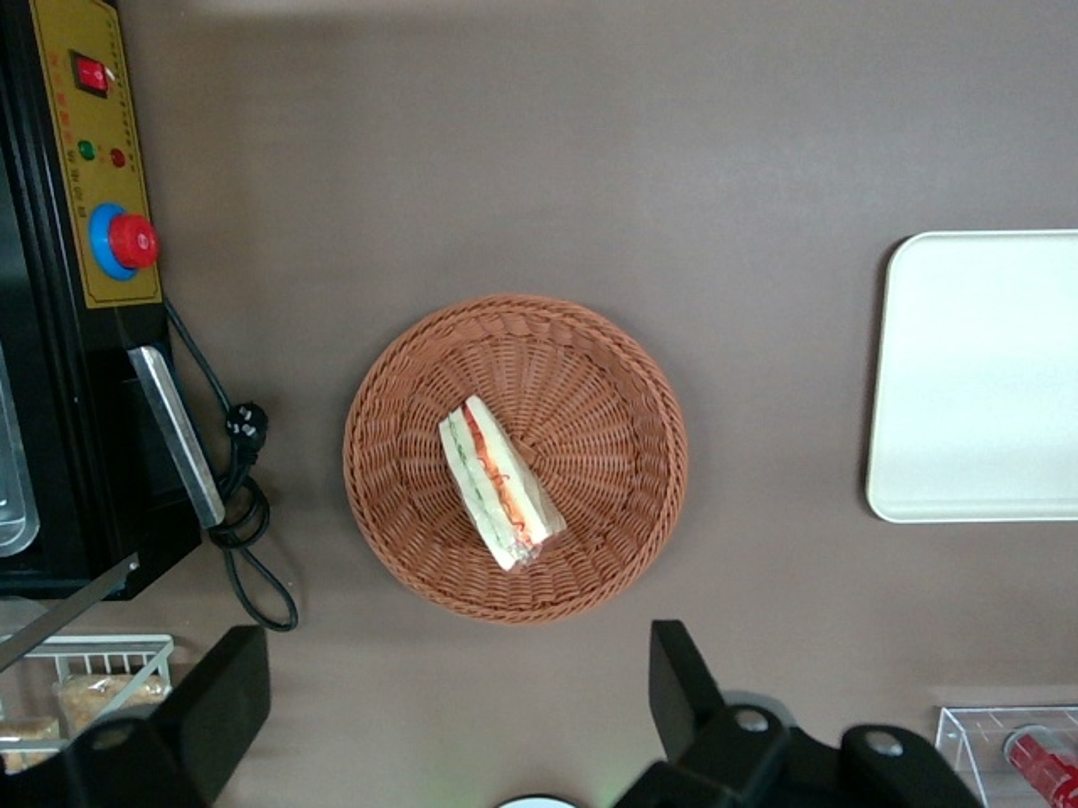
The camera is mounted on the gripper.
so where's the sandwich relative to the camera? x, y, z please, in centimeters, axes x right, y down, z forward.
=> (-3.4, 5.6, 51.9)
